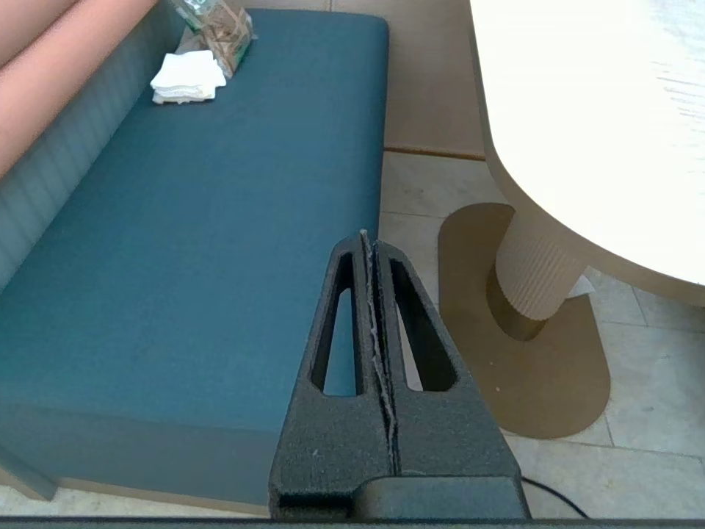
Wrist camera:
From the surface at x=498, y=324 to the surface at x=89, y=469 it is 935 millimeters.
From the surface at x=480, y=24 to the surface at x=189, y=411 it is 576 millimeters.
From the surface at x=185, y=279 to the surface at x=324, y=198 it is 265 millimeters.
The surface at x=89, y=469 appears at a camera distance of 710 millimeters.
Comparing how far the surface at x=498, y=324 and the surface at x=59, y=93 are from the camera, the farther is the surface at x=498, y=324.
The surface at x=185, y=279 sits 657 millimeters from the camera.
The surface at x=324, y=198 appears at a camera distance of 792 millimeters.
